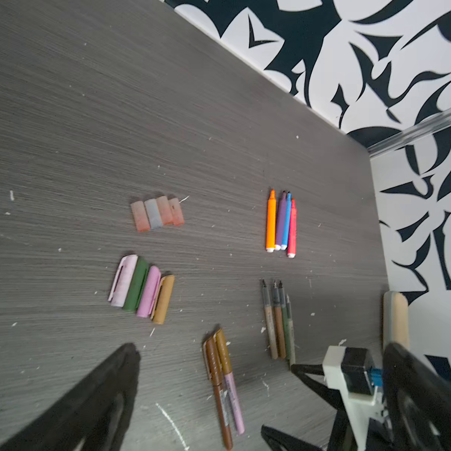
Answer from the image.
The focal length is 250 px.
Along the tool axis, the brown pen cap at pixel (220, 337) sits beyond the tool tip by 7.4 inches.
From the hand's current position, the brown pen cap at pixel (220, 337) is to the left.
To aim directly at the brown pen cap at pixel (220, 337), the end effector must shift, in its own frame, down.
